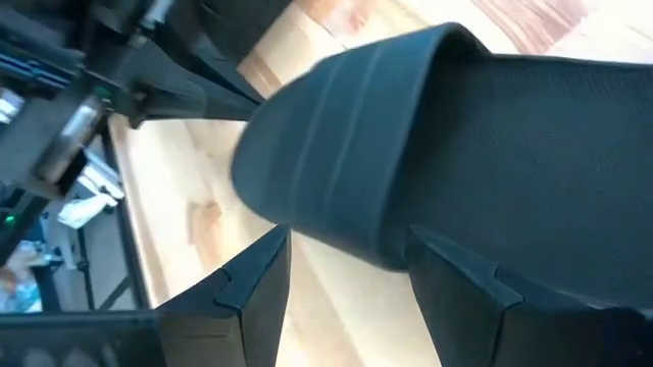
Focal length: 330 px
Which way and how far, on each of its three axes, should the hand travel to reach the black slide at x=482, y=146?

right 5.9 centimeters, up 1.9 centimeters, forward 4.8 centimeters

